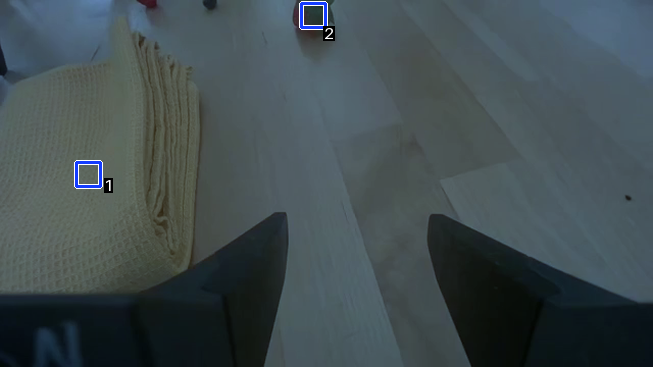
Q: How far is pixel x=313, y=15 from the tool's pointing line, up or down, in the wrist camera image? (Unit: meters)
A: up by 0.091
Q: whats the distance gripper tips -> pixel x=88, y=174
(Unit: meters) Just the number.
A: 0.163
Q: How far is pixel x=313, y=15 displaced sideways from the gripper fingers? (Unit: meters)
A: left by 0.024
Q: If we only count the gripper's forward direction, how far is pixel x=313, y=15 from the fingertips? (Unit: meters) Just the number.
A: 0.202
